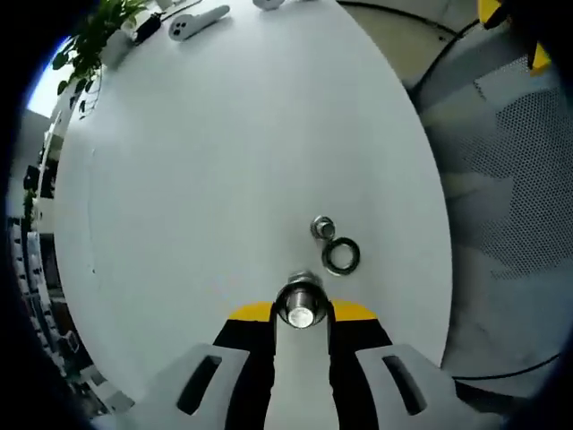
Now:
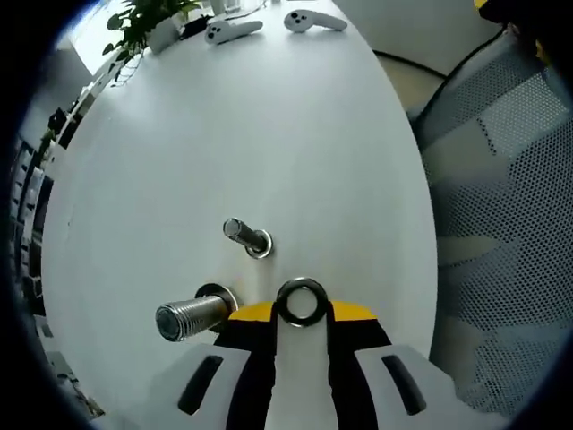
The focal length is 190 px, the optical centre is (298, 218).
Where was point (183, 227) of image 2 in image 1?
[242, 232]
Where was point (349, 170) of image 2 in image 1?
[371, 148]
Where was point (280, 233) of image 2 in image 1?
[332, 213]
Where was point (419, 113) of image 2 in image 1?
[418, 80]
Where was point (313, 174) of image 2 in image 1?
[344, 157]
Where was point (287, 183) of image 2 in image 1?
[325, 170]
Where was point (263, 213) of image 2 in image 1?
[313, 200]
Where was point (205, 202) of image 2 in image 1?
[255, 204]
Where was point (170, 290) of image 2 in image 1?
[246, 290]
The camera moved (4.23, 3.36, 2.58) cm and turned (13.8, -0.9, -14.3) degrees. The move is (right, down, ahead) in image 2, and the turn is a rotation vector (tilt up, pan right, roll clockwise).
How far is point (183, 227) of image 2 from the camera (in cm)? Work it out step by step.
Match in image 1: (242, 232)
Lens distortion: too large to triangulate
Depth by eye ≈ 14.6 cm
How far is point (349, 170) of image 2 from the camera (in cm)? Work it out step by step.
Match in image 1: (371, 148)
Lens distortion: too large to triangulate
Depth by eye ≈ 15.5 cm
